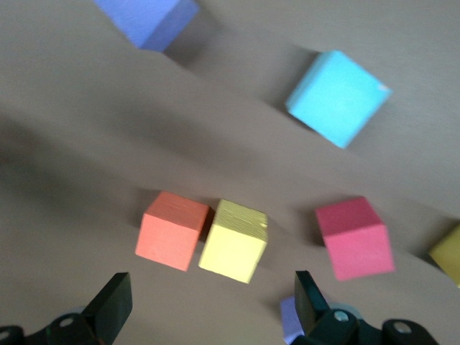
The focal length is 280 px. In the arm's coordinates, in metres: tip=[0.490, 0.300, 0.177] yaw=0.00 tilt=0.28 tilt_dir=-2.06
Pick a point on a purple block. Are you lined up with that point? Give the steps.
Purple block: pixel (151, 23)
Where the gripper would land: (241, 170)
Error right in the image ≈ -0.068 m
Error up in the image ≈ 0.149 m
Image right, in the arm's axes = (cos(yaw), sin(yaw)) = (cos(0.00), sin(0.00)) = (1.000, 0.000)
Image up, in the arm's axes = (-sin(yaw), cos(yaw)) = (0.000, 1.000)
Move = error right * image right + error up * image up = -0.068 * (1.000, 0.000) + 0.149 * (0.000, 1.000) = (-0.068, 0.149) m
Goal = tip + move = (0.490, 0.300) + (-0.068, 0.149) = (0.422, 0.449) m
Distance to move = sqrt((-0.068)^2 + 0.149^2) = 0.164 m
Lined up (within 0.02 m)? 0.164 >= 0.02, so no
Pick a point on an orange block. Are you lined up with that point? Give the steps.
Orange block: pixel (173, 221)
Where the gripper would land: (241, 170)
Error right in the image ≈ -0.070 m
Error up in the image ≈ -0.042 m
Image right, in the arm's axes = (cos(yaw), sin(yaw)) = (cos(0.00), sin(0.00)) = (1.000, 0.000)
Image up, in the arm's axes = (-sin(yaw), cos(yaw)) = (0.000, 1.000)
Move = error right * image right + error up * image up = -0.070 * (1.000, 0.000) + (-0.042) * (0.000, 1.000) = (-0.070, -0.042) m
Goal = tip + move = (0.490, 0.300) + (-0.070, -0.042) = (0.420, 0.258) m
Distance to move = sqrt((-0.070)^2 + (-0.042)^2) = 0.082 m
Lined up (within 0.02 m)? 0.082 >= 0.02, so no
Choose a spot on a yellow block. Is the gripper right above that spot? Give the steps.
Yellow block: pixel (237, 240)
Where the gripper would land: (241, 170)
Error right in the image ≈ 0.001 m
Error up in the image ≈ -0.056 m
Image right, in the arm's axes = (cos(yaw), sin(yaw)) = (cos(0.00), sin(0.00)) = (1.000, 0.000)
Image up, in the arm's axes = (-sin(yaw), cos(yaw)) = (0.000, 1.000)
Move = error right * image right + error up * image up = 0.001 * (1.000, 0.000) + (-0.056) * (0.000, 1.000) = (0.001, -0.056) m
Goal = tip + move = (0.490, 0.300) + (0.001, -0.056) = (0.491, 0.244) m
Distance to move = sqrt(0.001^2 + (-0.056)^2) = 0.056 m
Lined up (within 0.02 m)? 0.056 >= 0.02, so no
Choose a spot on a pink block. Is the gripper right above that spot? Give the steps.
Pink block: pixel (355, 233)
Where the gripper would land: (241, 170)
Error right in the image ≈ 0.119 m
Error up in the image ≈ -0.041 m
Image right, in the arm's axes = (cos(yaw), sin(yaw)) = (cos(0.00), sin(0.00)) = (1.000, 0.000)
Image up, in the arm's axes = (-sin(yaw), cos(yaw)) = (0.000, 1.000)
Move = error right * image right + error up * image up = 0.119 * (1.000, 0.000) + (-0.041) * (0.000, 1.000) = (0.119, -0.041) m
Goal = tip + move = (0.490, 0.300) + (0.119, -0.041) = (0.609, 0.259) m
Distance to move = sqrt(0.119^2 + (-0.041)^2) = 0.126 m
Lined up (within 0.02 m)? 0.126 >= 0.02, so no
